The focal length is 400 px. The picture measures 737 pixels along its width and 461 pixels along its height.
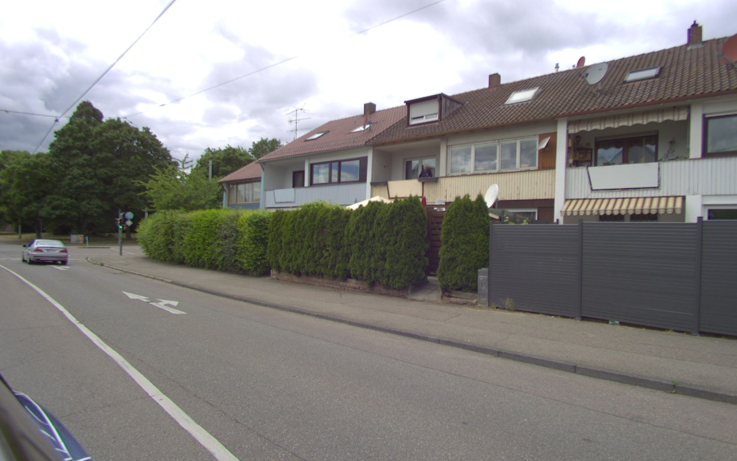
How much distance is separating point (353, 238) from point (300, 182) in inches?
634

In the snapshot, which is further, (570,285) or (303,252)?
(303,252)

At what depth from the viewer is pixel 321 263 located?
12.5m

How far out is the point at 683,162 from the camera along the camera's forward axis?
40.3 feet

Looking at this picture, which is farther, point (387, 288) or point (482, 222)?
point (387, 288)

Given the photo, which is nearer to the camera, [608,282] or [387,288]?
[608,282]

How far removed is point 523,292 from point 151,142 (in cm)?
6240

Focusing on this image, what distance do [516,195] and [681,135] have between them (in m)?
5.57

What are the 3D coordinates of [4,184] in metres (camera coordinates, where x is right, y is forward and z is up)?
(-46.18, 49.75, 5.72)

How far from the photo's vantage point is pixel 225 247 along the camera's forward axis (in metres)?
16.1

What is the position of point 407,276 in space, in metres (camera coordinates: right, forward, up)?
(1.00, 10.21, -1.17)

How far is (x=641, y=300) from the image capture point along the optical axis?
7.09 meters

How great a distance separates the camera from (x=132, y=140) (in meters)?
53.9

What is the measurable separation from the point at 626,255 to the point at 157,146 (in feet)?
211

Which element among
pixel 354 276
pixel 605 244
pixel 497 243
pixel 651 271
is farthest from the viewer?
pixel 354 276

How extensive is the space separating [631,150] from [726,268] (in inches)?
549

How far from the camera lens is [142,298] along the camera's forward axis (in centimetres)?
1069

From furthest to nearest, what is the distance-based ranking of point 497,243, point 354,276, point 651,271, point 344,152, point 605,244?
point 344,152
point 354,276
point 497,243
point 605,244
point 651,271

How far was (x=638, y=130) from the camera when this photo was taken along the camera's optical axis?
14.4 meters

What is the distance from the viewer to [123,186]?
53785mm

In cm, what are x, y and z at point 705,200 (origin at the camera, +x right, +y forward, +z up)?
(1012, 1200, 87)

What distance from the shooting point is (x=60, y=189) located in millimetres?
50754

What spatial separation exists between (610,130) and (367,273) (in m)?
11.0
